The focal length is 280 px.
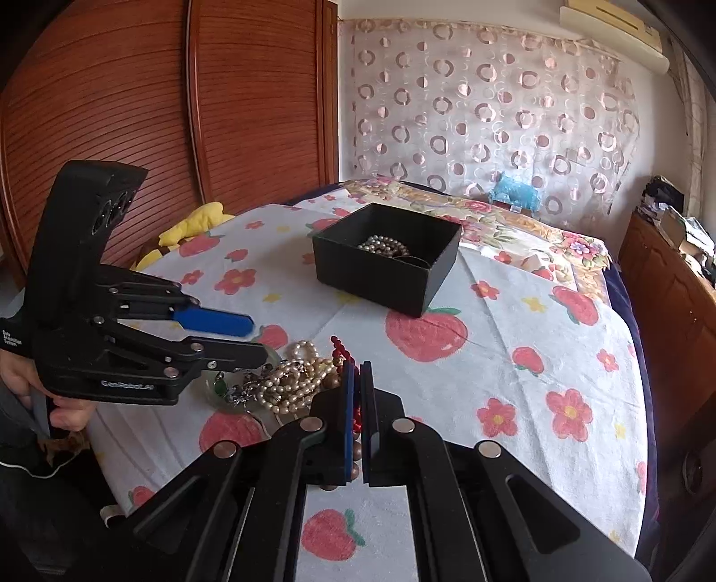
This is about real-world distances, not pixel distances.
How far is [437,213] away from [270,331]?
1.145 metres

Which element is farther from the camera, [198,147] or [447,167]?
[447,167]

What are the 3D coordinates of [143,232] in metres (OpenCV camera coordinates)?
(-0.698, -0.230, 0.684)

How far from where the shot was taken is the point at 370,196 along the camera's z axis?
1.259m

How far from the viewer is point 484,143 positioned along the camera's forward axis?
5.224ft

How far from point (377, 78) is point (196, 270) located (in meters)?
2.177

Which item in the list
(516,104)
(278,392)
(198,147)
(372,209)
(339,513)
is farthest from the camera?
(516,104)

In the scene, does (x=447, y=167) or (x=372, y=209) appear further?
(x=447, y=167)

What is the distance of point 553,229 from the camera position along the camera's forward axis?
1.072m

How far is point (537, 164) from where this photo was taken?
1471mm

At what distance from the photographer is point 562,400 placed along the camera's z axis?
0.584ft

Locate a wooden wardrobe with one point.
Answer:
[134,98]

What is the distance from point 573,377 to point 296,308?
28.7cm

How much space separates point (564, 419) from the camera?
0.539 ft

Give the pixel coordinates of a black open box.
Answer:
[387,257]

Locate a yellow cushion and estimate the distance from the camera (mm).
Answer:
(193, 228), 599 mm

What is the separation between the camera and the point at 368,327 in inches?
10.05

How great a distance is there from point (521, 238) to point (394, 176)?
138.2 centimetres

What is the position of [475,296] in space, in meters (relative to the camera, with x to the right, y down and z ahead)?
(0.133, -0.007, 0.290)

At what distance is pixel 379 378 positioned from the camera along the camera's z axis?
21.1cm
